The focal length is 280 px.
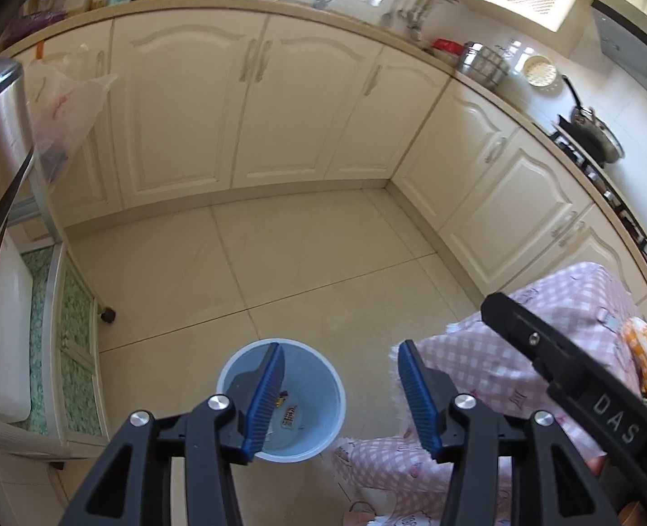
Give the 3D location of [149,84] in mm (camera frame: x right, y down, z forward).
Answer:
(-480, -490, 529)

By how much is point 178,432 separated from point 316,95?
99.1cm

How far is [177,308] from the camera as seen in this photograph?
0.76 meters

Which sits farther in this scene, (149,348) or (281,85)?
(281,85)

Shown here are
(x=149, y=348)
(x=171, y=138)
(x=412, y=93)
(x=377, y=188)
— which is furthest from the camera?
(x=377, y=188)

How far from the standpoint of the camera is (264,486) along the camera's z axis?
53.0 centimetres

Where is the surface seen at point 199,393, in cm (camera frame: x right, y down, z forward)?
(-33.9, 34.3, 63.6)

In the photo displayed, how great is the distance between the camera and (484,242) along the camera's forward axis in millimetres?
1059

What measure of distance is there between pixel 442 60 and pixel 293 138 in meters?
1.16

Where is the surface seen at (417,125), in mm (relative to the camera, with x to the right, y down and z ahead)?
(435, -660, 1158)

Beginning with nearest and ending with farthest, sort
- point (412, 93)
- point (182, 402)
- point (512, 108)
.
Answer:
point (182, 402), point (512, 108), point (412, 93)

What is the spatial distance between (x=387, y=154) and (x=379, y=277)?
0.62 meters

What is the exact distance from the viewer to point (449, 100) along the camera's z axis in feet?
3.30

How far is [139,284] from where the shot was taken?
2.473 feet

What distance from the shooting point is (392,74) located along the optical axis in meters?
0.86

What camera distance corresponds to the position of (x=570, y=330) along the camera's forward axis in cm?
21.3

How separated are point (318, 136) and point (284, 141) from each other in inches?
5.36

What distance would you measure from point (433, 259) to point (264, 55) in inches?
43.81

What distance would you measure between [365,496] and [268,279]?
74.6 cm

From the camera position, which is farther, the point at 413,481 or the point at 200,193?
the point at 200,193

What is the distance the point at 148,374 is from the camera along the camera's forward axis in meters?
0.61

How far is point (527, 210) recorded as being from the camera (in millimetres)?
853

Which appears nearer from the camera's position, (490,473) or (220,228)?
(490,473)
